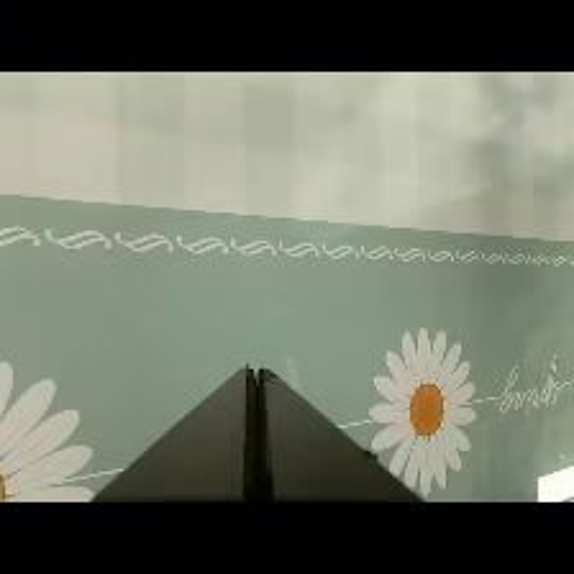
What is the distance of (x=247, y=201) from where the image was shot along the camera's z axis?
0.355 meters

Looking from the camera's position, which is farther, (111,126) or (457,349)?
(457,349)

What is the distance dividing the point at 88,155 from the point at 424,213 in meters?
0.251

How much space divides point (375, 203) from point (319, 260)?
66mm

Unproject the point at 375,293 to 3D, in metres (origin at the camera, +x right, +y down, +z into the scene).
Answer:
(0.073, -0.002, 0.415)

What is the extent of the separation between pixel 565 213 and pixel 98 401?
0.466m

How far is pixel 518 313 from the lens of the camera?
518mm

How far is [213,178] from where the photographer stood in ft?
1.119

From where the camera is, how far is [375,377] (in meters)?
0.412

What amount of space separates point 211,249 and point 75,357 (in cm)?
9.4

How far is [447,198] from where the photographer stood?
466 mm

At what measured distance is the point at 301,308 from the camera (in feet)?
1.233

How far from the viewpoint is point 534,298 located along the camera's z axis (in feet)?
1.748

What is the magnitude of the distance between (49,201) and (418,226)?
26.3cm

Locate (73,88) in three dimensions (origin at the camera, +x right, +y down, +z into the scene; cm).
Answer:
(-9.3, -10.0, 29.4)

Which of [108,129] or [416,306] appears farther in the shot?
[416,306]

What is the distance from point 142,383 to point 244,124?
6.22 inches

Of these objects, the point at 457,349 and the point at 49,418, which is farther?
the point at 457,349

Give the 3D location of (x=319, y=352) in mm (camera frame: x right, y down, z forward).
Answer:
(32, 34, 383)

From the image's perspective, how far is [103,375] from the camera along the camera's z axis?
11.76 inches

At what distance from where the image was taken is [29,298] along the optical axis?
0.279 metres
